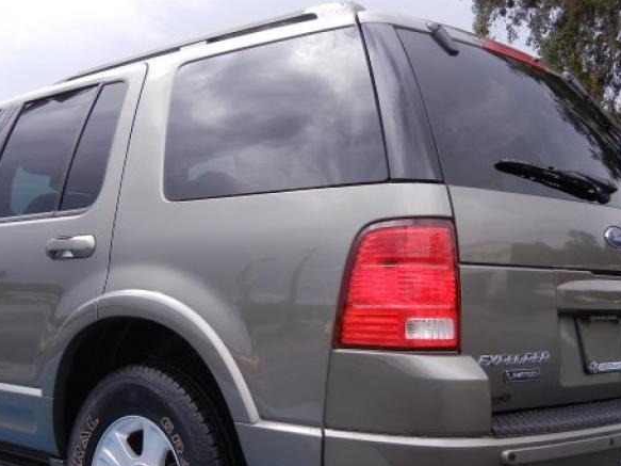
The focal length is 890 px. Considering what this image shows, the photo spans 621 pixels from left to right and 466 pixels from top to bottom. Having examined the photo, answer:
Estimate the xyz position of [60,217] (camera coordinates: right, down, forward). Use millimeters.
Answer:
(-967, -62, 3378)

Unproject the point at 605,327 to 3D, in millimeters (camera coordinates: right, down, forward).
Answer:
(944, 305, 2959)

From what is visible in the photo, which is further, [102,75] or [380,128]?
[102,75]

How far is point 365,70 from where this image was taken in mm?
2732

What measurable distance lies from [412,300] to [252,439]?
63 centimetres

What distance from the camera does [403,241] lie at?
2.47 metres

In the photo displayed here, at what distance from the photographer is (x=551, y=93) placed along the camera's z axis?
3.34 metres

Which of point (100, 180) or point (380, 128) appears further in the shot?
point (100, 180)

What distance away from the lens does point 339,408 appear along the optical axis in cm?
244

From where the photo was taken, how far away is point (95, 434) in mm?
3024

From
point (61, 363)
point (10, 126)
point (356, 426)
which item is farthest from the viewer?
point (10, 126)

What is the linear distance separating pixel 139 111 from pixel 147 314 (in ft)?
2.84

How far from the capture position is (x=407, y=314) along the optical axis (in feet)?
7.98

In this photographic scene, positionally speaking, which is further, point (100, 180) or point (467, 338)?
point (100, 180)

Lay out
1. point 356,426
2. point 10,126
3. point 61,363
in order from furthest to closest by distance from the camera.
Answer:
point 10,126
point 61,363
point 356,426

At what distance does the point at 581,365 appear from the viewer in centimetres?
282

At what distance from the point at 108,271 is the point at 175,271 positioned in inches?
13.5

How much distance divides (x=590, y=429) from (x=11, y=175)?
8.42ft

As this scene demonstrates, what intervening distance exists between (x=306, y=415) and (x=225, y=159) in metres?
0.93

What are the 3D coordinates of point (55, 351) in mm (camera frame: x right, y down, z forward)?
(-930, 432, 3189)

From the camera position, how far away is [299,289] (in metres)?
2.54

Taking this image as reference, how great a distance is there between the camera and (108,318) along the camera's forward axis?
3012mm

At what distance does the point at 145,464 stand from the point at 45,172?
139 cm
